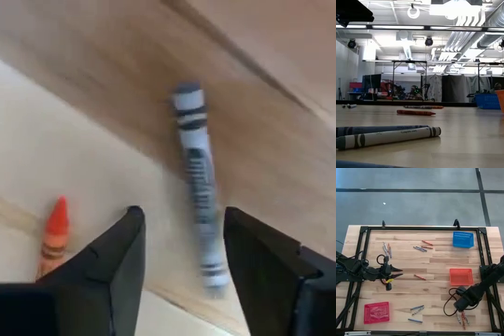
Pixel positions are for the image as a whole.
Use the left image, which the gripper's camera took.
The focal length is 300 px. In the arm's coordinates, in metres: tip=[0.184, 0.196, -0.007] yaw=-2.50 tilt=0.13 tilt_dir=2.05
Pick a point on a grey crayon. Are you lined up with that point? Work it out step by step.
Grey crayon: at (197, 195)
Spot straight below the gripper: (190, 212)
Error right in the picture ≈ 0.003 m
Error up in the picture ≈ 0.007 m
Picture right, in the arm's axes = (cos(yaw), sin(yaw)) = (cos(-2.50), sin(-2.50)) = (-0.801, -0.598)
Picture up, in the arm's axes = (-sin(yaw), cos(yaw)) = (0.598, -0.801)
Move = error right × picture right + error up × picture up = 0.003 × (-0.801, -0.598) + 0.007 × (0.598, -0.801) = (0.002, -0.007) m
Goal = tip + move = (0.184, 0.196) + (0.002, -0.007) = (0.186, 0.189) m
Distance to move = √(0.002² + (-0.007)²) = 0.007 m
Lined up (within 0.02 m)? 0.007 < 0.02, so yes
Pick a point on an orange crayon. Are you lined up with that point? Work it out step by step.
Orange crayon: at (55, 237)
Spot straight below the gripper: (190, 212)
Error right in the picture ≈ -0.048 m
Error up in the picture ≈ -0.006 m
Picture right, in the arm's axes = (cos(yaw), sin(yaw)) = (cos(-2.50), sin(-2.50)) = (-0.801, -0.598)
Picture up, in the arm's axes = (-sin(yaw), cos(yaw)) = (0.598, -0.801)
Move = error right × picture right + error up × picture up = -0.048 × (-0.801, -0.598) + (-0.006) × (0.598, -0.801) = (0.035, 0.034) m
Goal = tip + move = (0.184, 0.196) + (0.035, 0.034) = (0.219, 0.230) m
Distance to move = √(0.035² + 0.034²) = 0.049 m
Lined up (within 0.02 m)? 0.049 ≥ 0.02, so no
